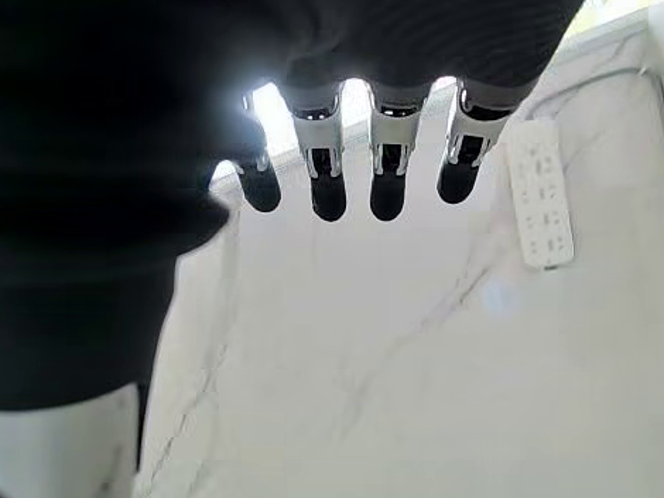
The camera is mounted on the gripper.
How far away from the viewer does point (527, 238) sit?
68 centimetres
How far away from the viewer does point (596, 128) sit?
65 centimetres
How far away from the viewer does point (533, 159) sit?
68 centimetres
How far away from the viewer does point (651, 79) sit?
61 centimetres
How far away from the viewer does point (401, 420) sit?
79 centimetres
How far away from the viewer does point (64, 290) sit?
5 centimetres
